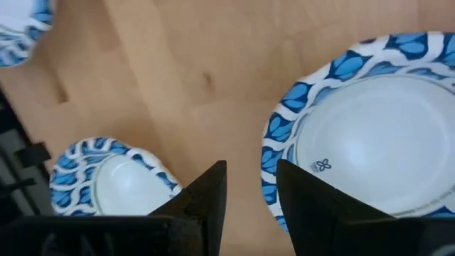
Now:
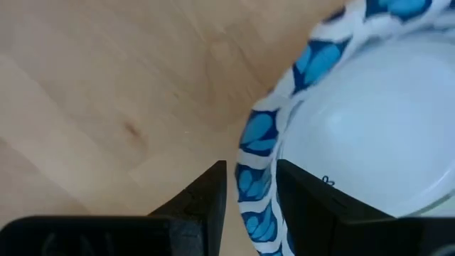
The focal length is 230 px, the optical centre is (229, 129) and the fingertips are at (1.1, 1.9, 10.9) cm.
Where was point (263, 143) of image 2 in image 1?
[296, 102]
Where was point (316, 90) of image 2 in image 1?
[337, 90]
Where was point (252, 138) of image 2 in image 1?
[290, 97]
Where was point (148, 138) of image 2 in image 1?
[216, 88]
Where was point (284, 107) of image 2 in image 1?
[318, 84]
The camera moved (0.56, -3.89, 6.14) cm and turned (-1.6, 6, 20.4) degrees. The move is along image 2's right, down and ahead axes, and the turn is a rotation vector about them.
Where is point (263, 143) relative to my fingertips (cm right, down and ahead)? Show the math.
Same point in image 1: (296, 102)
Lens distortion: small
Corrected for the turn = (296, 102) rotated by (1.6, -6, -20.4) degrees = (257, 79)
Parallax in y = 79 - 143 = -64 px
Pixels from centre = 79 - 129 = -50 px
Depth = (focal length * move down - pixels from centre * move ahead) / parallax = (230 * (-3.89) - (-50) * 6.14) / (-64) = (-894.7 - (-307)) / (-64) = -587.7 / (-64) = 9.2 cm
Right of the camera = (x - centre x) * depth / focal length = (263 - 229) * 9.2 / 230 = 1.4 cm
Down from the camera = (y - centre y) * depth / focal length = (143 - 129) * 9.2 / 230 = 0.6 cm
Offset = (right, down, depth) - fingertips = (1.4, 0.6, 9.2) - (1.1, 1.9, 10.9) = (0.3, -1.3, -1.7) cm
Is that point where the fingertips would close? no
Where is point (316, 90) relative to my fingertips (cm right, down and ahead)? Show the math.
Same point in image 1: (337, 90)
Lens distortion: small
Corrected for the turn = (337, 90) rotated by (1.6, -6, -20.4) degrees = (290, 55)
Parallax in y = 55 - 90 = -35 px
Pixels from centre = 55 - 129 = -74 px
Depth = (focal length * move down - pixels from centre * move ahead) / parallax = (230 * (-3.89) - (-74) * 6.14) / (-35) = (-894.7 - (-454.36)) / (-35) = -440.34 / (-35) = 12.6 cm
Right of the camera = (x - centre x) * depth / focal length = (316 - 229) * 12.6 / 230 = 4.8 cm
Down from the camera = (y - centre y) * depth / focal length = (90 - 129) * 12.6 / 230 = -2.1 cm
Offset = (right, down, depth) - fingertips = (4.8, -2.1, 12.6) - (1.1, 1.9, 10.9) = (3.7, -4.0, 1.7) cm
Is that point where the fingertips would close? no
